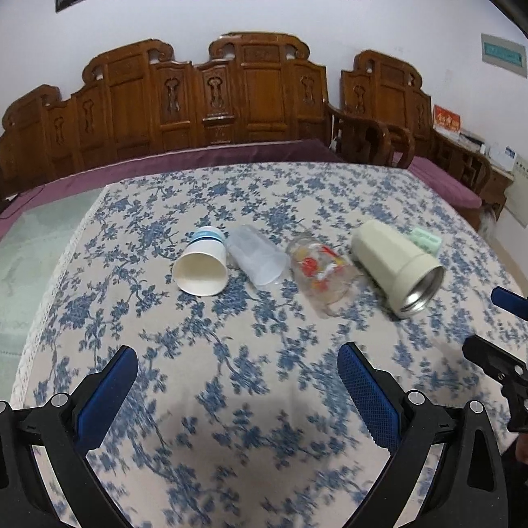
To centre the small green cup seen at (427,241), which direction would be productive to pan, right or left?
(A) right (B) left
A
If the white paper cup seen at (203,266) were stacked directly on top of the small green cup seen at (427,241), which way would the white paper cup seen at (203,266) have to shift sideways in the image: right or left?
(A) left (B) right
B
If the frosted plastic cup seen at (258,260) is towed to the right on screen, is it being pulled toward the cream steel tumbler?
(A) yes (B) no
A
